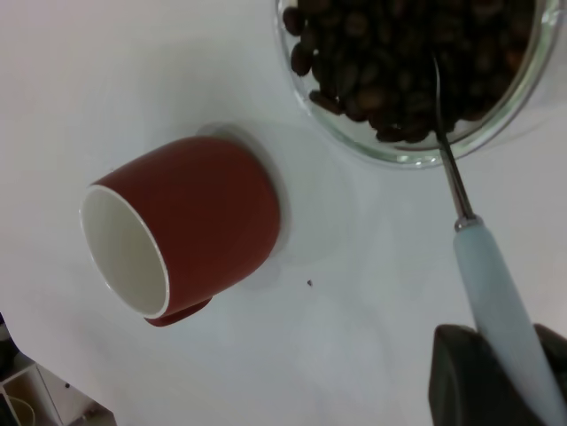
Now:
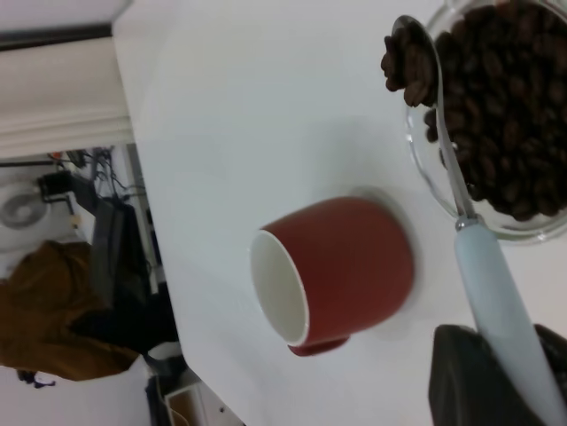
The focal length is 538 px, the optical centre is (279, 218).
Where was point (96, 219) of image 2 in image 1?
out of view
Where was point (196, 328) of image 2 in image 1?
[24, 310]
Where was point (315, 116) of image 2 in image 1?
[144, 42]
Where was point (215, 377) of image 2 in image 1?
[56, 360]
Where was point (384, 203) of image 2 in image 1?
[239, 141]
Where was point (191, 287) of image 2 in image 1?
[11, 263]
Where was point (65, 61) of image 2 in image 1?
out of view
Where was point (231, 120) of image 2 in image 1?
[34, 55]
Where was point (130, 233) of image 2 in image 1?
out of view
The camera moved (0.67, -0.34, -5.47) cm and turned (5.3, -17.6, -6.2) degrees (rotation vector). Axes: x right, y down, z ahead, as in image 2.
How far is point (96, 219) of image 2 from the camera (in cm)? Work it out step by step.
In image 1: out of view, so can't triangulate
Depth ≈ 173.1 cm
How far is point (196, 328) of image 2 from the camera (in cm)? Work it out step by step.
In image 1: (24, 310)
Lens distortion: small
Corrected for the turn = (24, 310) rotated by (-5.3, 17.6, 6.2) degrees = (193, 334)
Disparity in y = 334 − 328 = 6 px, too small to triangulate
Depth ≈ 87.9 cm
